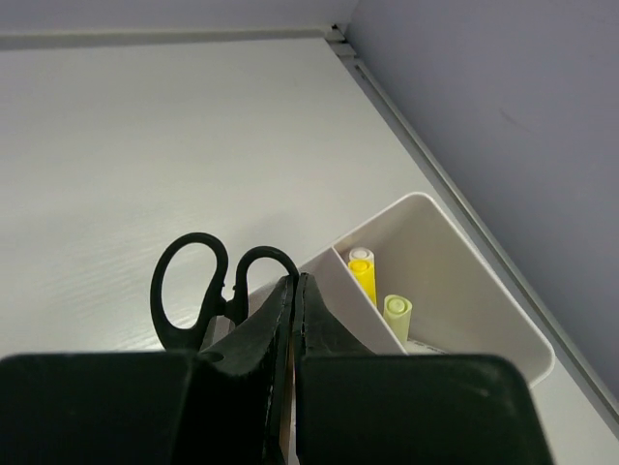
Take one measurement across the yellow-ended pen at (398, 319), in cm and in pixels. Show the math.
True size ≈ 1.2 cm
Edges: (384, 318), (410, 320)
Size in pixels = sqrt((410 - 384)^2 + (320 - 318)^2) = 26 px
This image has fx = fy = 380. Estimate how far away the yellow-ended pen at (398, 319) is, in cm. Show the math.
Depth = focal length * true size / size in pixels = 380 * 1.2 / 26 = 17.5 cm
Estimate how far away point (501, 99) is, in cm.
38.6
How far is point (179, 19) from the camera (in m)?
0.41
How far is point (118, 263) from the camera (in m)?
0.26
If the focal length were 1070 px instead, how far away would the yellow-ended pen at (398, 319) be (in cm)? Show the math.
Depth = focal length * true size / size in pixels = 1070 * 1.2 / 26 = 49.4 cm
